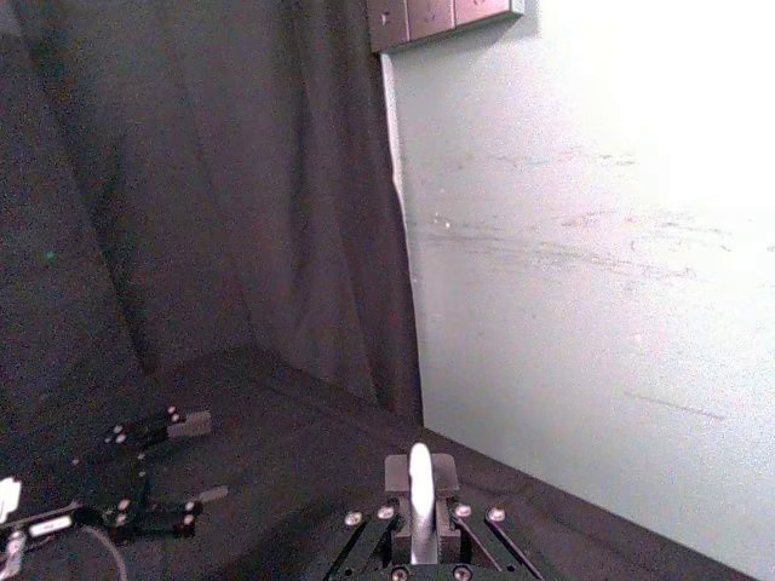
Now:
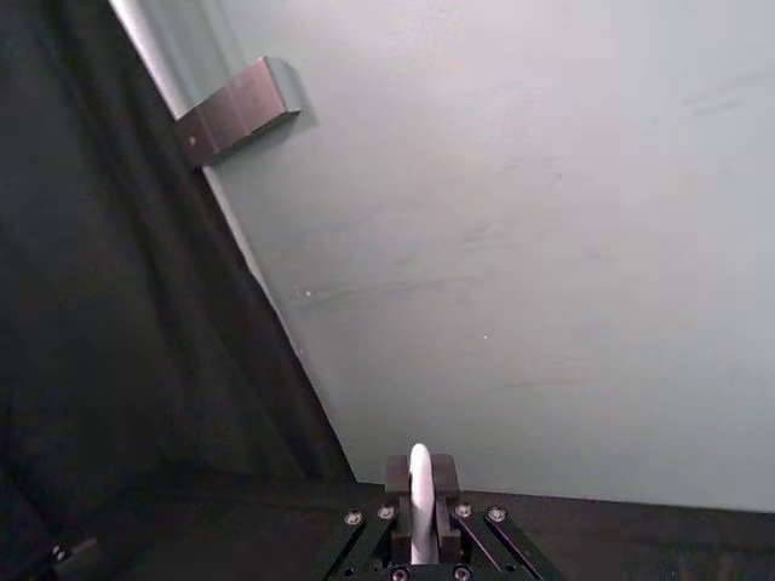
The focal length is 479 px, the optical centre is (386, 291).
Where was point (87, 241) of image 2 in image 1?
[248, 98]
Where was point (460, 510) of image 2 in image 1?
on the gripper
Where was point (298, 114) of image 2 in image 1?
[518, 18]
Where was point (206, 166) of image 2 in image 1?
[385, 53]
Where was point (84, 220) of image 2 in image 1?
[251, 75]
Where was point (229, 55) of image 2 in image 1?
out of view
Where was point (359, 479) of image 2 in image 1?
[425, 424]
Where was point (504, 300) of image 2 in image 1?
[683, 306]
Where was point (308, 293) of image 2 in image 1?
[447, 224]
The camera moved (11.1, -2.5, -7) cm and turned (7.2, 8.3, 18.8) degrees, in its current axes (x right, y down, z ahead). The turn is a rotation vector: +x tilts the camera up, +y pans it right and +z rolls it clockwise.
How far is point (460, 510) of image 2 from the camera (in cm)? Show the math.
Match in image 1: it moves with the camera, so can't triangulate
Estimated depth ≈ 13.9 cm
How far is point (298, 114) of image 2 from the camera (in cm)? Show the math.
Match in image 1: (518, 18)
Lens distortion: small
With the camera's turn undone = (518, 18) rotated by (-7.2, -8.3, -18.8) degrees = (364, 81)
Parallax in x = 364 − 298 = 66 px
Pixels from centre = 364 − 386 = -22 px
Depth = (focal length × move right − pixels from centre × move ahead) / parallax = (479 × 11.1 − (-22) × (-7)) / 66 = (5316.9 − 154) / 66 = 5162.9 / 66 = 78.2 cm
